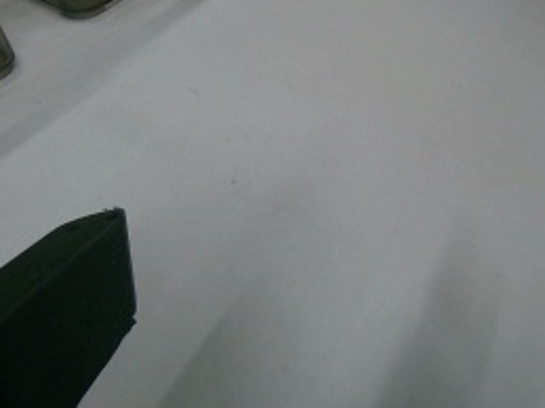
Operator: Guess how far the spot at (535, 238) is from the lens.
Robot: The depth of the spot at (535, 238) is 14.6 centimeters.
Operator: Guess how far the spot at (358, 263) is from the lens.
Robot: The depth of the spot at (358, 263) is 13.8 centimeters.
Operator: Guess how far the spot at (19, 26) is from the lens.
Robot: The depth of the spot at (19, 26) is 19.6 centimeters.
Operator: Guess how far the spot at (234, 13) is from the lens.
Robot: The depth of the spot at (234, 13) is 21.0 centimeters.
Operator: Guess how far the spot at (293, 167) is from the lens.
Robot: The depth of the spot at (293, 167) is 15.9 centimeters.
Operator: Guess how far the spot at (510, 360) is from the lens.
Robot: The depth of the spot at (510, 360) is 12.2 centimeters.
